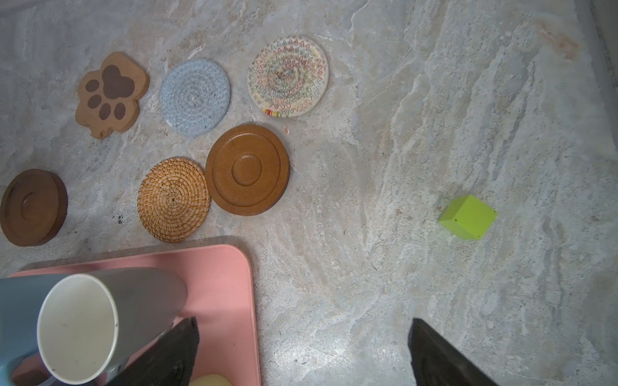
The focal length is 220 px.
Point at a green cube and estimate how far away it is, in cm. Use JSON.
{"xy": [468, 216], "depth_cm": 20.6}
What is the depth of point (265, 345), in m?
0.254
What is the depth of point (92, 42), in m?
0.365
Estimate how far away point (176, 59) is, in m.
0.332
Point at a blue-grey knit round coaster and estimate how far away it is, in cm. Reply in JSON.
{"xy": [194, 94], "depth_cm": 30.7}
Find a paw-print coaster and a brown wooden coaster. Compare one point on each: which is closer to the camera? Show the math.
Paw-print coaster: pixel (112, 87), depth ≈ 33.3 cm
Brown wooden coaster: pixel (248, 162), depth ≈ 27.7 cm
Depths: 27.7 < 33.3
Closer to the camera: brown wooden coaster
